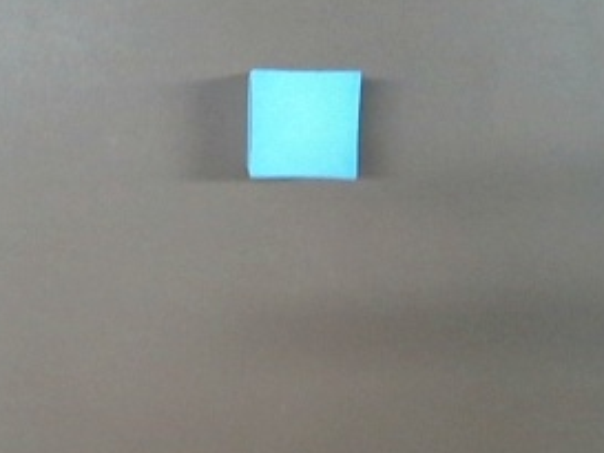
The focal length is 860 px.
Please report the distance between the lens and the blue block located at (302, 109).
Approximately 0.481 meters.

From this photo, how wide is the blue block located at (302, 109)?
Approximately 0.061 meters.

